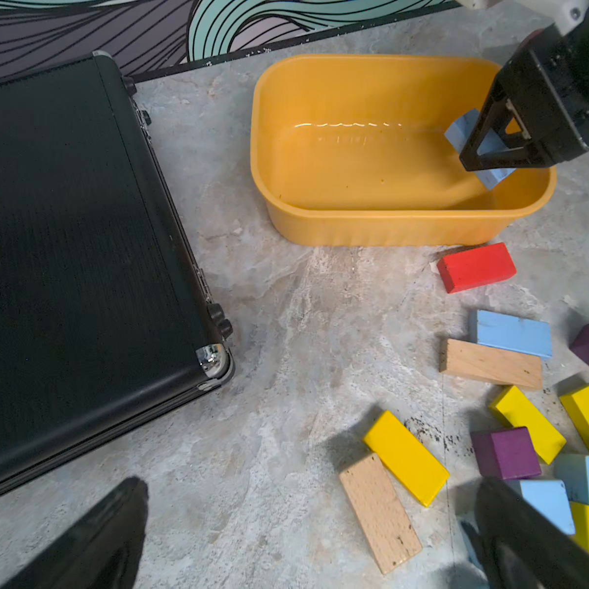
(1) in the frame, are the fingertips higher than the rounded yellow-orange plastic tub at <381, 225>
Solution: no
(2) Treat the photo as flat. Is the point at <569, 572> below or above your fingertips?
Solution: below
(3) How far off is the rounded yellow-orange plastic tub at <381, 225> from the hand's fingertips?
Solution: 20.6 centimeters
